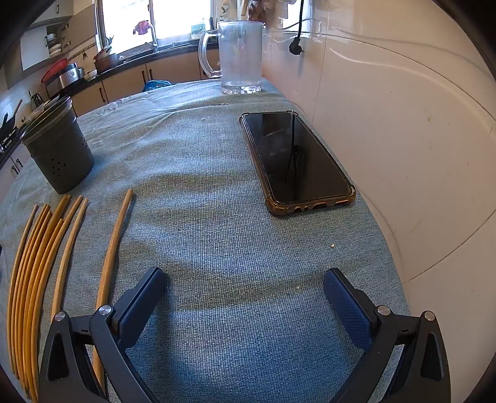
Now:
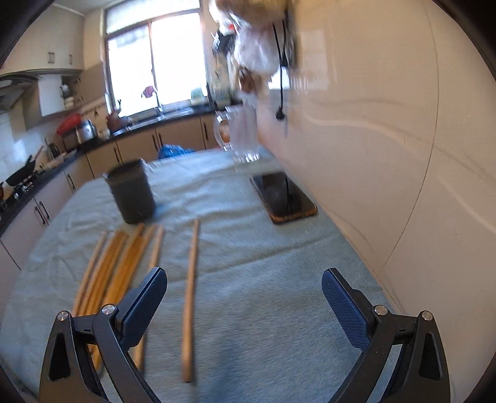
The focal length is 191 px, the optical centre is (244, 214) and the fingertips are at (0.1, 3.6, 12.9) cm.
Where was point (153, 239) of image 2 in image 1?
[71, 224]
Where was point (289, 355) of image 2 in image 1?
out of view
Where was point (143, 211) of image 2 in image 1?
[67, 176]
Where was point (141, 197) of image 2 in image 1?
[67, 155]
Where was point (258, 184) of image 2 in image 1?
[252, 129]
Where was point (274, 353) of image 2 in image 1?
out of view
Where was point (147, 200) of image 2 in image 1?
[78, 157]
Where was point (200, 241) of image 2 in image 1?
[123, 238]
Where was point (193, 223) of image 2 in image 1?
[125, 196]
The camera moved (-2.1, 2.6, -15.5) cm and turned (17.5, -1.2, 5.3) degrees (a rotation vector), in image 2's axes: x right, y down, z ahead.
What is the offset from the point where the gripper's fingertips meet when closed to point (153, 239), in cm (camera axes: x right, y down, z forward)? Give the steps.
Same point in image 1: (71, 224)
Lens distortion: too large to triangulate
Estimated depth ≈ 28.0 cm
Right of the camera ≈ -14.6 cm
Down from the camera ≈ 4.0 cm
Offset = (right, down, depth) − fingertips = (-14.6, 4.0, 28.0) − (0.1, 3.6, 12.9) = (-14.7, 0.4, 15.1) cm
If I closed now, would that point be between the fingertips? no
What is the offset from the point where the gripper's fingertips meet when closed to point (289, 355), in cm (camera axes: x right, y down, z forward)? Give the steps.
Same point in image 1: out of view, so can't triangulate
Estimated depth ≈ 13.5 cm
Right of the camera ≈ 4.1 cm
Down from the camera ≈ 12.8 cm
Offset = (right, down, depth) − fingertips = (4.1, 12.8, 13.5) − (0.1, 3.6, 12.9) = (4.0, 9.2, 0.6) cm
If I closed now, would that point be between the fingertips? no
